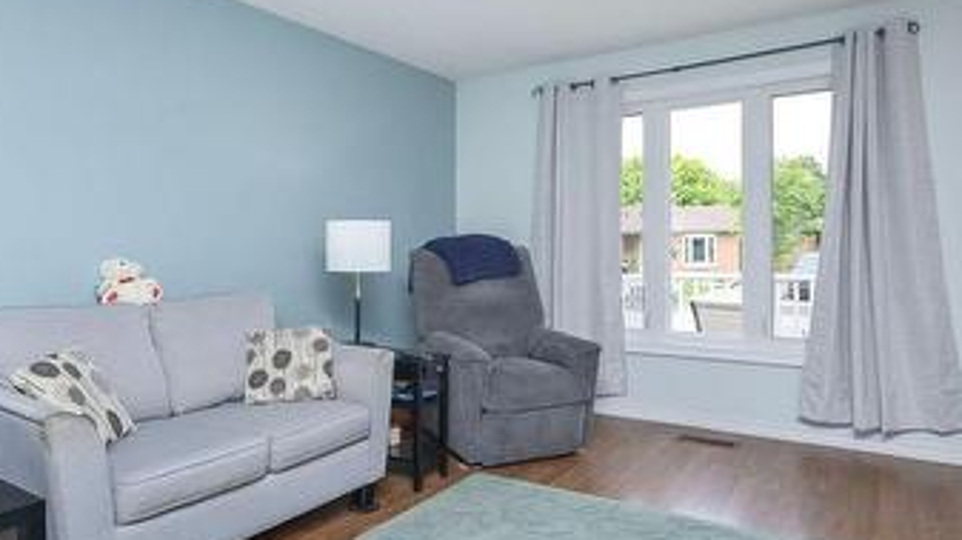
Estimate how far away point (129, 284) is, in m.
2.826
